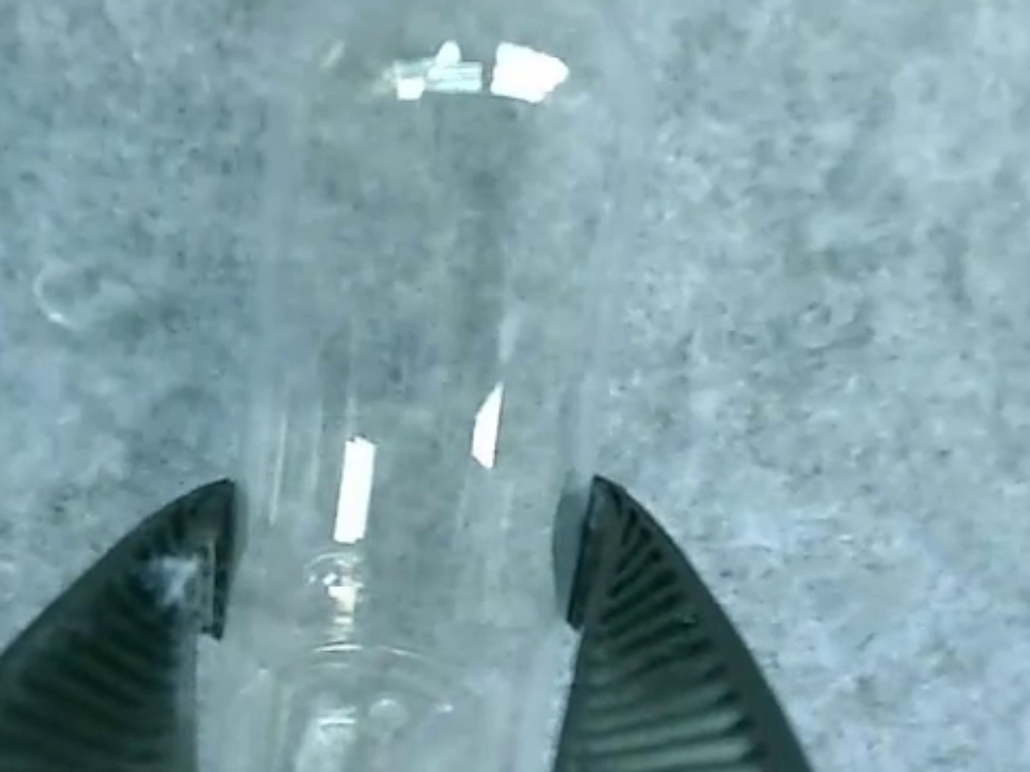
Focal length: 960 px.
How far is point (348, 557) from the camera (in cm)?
12.9
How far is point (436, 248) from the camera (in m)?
0.126
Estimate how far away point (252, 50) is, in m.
0.118
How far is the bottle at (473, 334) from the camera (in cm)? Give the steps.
Physical span: about 4.7 cm
Edges: (261, 307), (604, 352)
Apparent span = sqrt((604 - 261)^2 + (352 - 307)^2) = 346 px
Distance from the camera = focal length * physical span / apparent span = 960 * 4.7 / 346 = 13.0 cm
